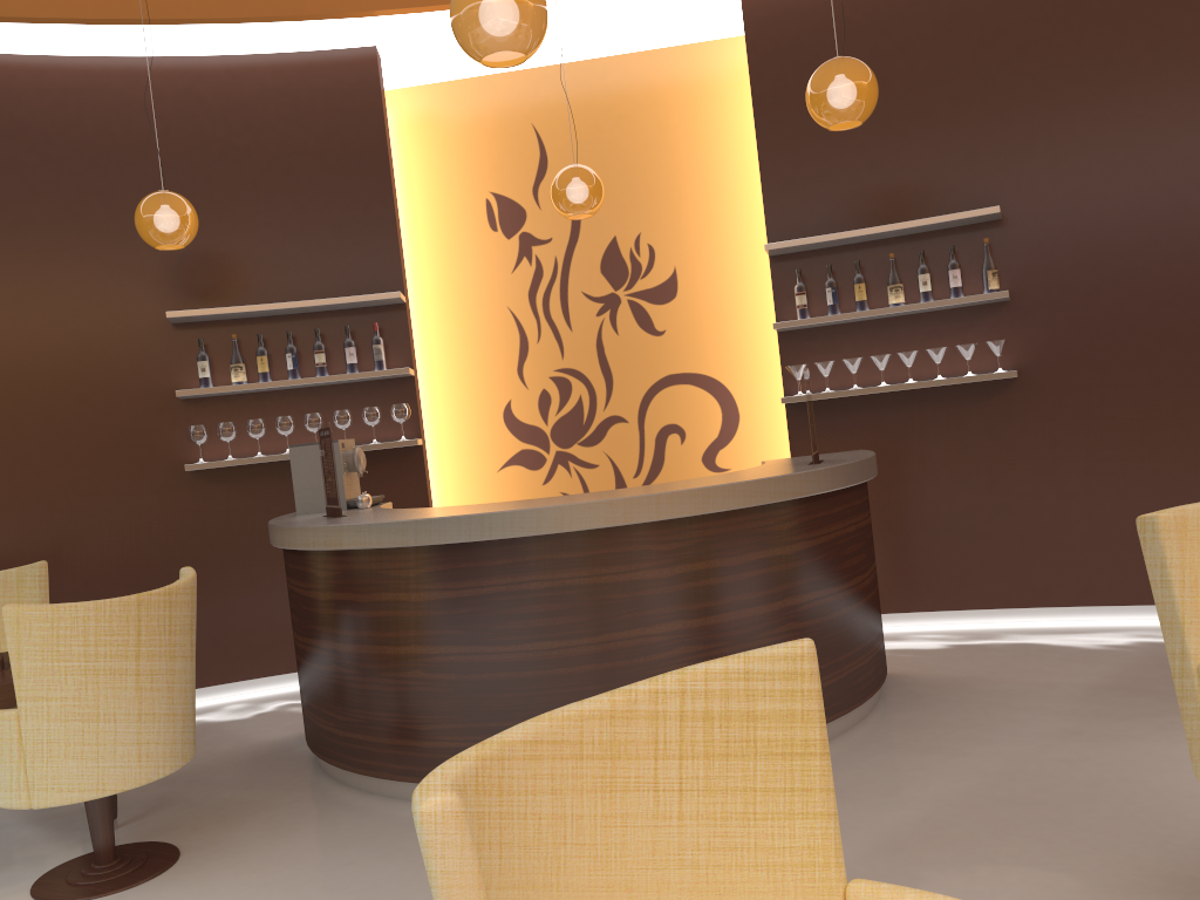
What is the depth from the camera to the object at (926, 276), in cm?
572.0
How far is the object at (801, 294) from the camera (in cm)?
591.7
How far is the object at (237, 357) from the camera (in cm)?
606.4
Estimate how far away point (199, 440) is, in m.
5.939
